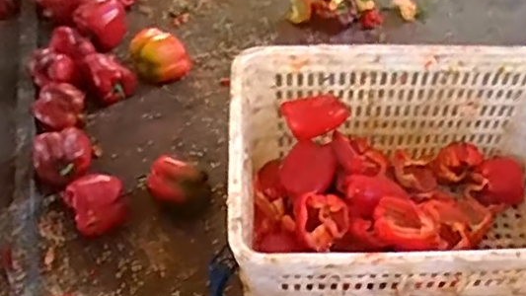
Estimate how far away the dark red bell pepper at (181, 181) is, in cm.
104.4
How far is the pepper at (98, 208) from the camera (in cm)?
102.2
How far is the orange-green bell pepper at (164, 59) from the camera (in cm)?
119.8
